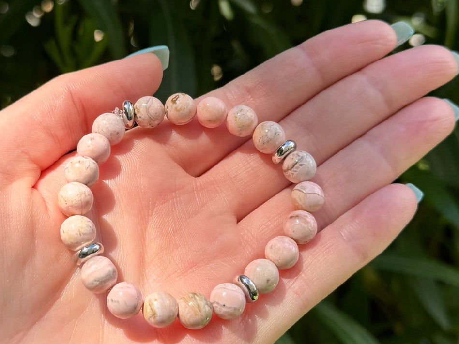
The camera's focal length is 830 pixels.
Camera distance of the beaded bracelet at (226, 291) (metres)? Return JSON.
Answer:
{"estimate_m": 0.211}
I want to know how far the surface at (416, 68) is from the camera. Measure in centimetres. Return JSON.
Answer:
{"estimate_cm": 22.7}
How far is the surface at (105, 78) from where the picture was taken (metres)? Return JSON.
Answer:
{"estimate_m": 0.212}
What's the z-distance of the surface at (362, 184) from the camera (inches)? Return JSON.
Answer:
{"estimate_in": 9.1}
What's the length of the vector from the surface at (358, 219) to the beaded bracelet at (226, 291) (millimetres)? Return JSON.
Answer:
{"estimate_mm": 42}
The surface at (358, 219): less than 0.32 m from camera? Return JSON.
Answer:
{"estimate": true}
